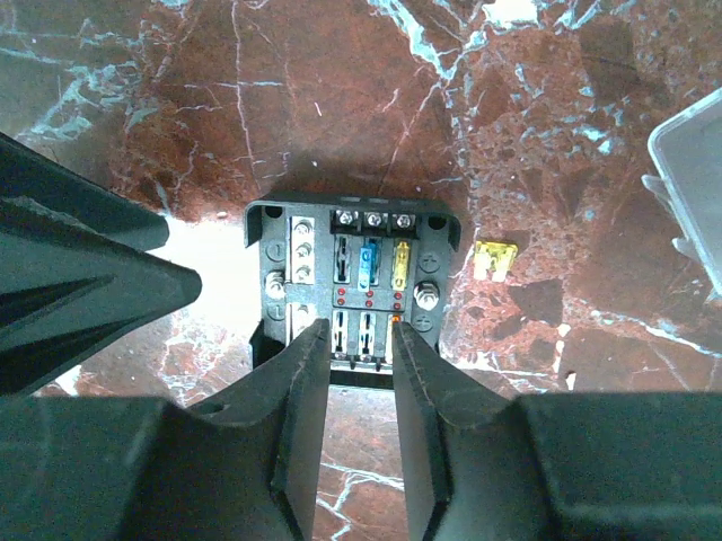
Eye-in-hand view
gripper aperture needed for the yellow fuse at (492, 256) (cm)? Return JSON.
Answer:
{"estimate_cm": 1.8}
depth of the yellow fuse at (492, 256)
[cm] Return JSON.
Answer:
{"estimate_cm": 20.8}
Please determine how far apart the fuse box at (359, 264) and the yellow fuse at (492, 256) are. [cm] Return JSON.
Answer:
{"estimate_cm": 6.5}
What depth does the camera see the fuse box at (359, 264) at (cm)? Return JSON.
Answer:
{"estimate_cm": 19.0}
